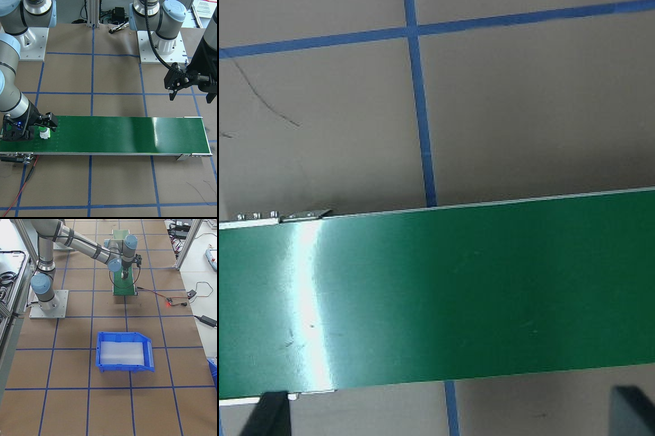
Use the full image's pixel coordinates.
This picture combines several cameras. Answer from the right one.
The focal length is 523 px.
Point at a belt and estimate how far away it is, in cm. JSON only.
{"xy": [494, 290], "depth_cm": 44.7}
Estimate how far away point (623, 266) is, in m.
0.443
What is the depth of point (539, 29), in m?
0.497
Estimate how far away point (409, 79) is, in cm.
50.3
